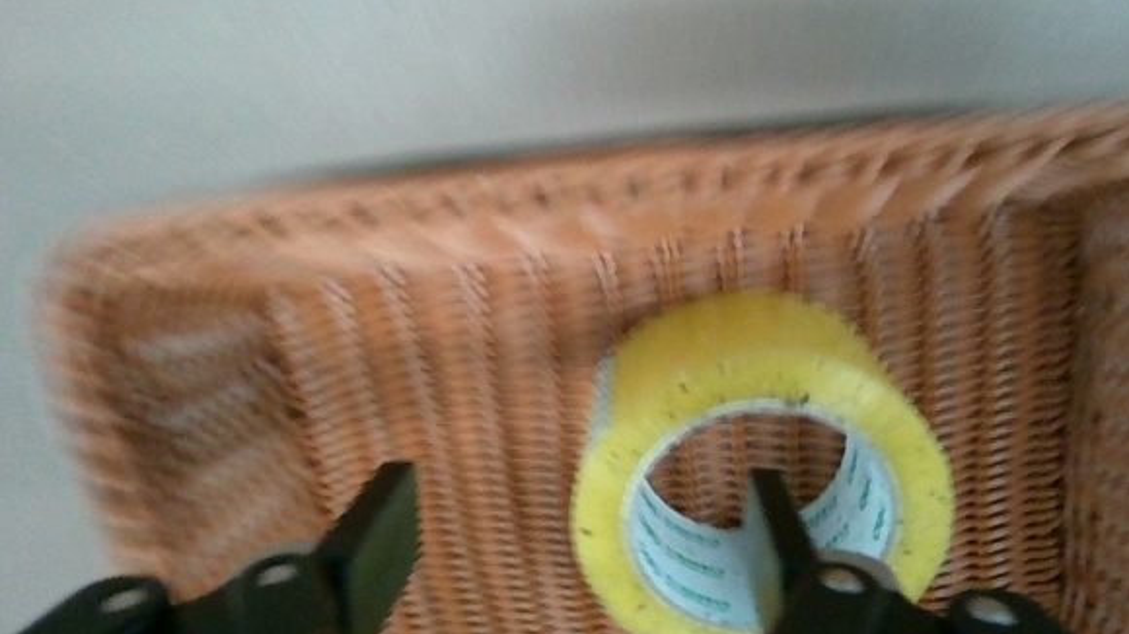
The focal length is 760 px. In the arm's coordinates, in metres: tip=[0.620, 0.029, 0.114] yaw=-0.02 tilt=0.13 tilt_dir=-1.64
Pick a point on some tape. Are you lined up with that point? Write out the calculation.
Tape: at (732, 352)
Spot straight below the gripper: (598, 381)
Gap right in the picture ~ 0.040 m
Gap up in the picture ~ 0.018 m
Picture right, in the arm's axes = (cos(yaw), sin(yaw)) = (cos(-0.02), sin(-0.02)) = (1.000, -0.020)
Picture up, in the arm's axes = (-sin(yaw), cos(yaw)) = (0.020, 1.000)
Move = gap right * picture right + gap up * picture up = 0.040 * (1.000, -0.020) + 0.018 * (0.020, 1.000) = (0.040, 0.017) m
Goal = tip + move = (0.620, 0.029) + (0.040, 0.017) = (0.660, 0.046) m
Distance to move = sqrt(0.040**2 + 0.017**2) = 0.043 m
Lined up (within 0.02 m)? 0.043 >= 0.02, so no
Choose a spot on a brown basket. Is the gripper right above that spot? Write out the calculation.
Brown basket: at (1040, 269)
Spot straight below the gripper: (598, 381)
Gap right in the picture ~ 0.150 m
Gap up in the picture ~ 0.029 m
Picture right, in the arm's axes = (cos(yaw), sin(yaw)) = (cos(-0.02), sin(-0.02)) = (1.000, -0.020)
Picture up, in the arm's axes = (-sin(yaw), cos(yaw)) = (0.020, 1.000)
Move = gap right * picture right + gap up * picture up = 0.150 * (1.000, -0.020) + 0.029 * (0.020, 1.000) = (0.151, 0.026) m
Goal = tip + move = (0.620, 0.029) + (0.151, 0.026) = (0.771, 0.055) m
Distance to move = sqrt(0.151**2 + 0.026**2) = 0.153 m
Lined up (within 0.02 m)? 0.153 >= 0.02, so no
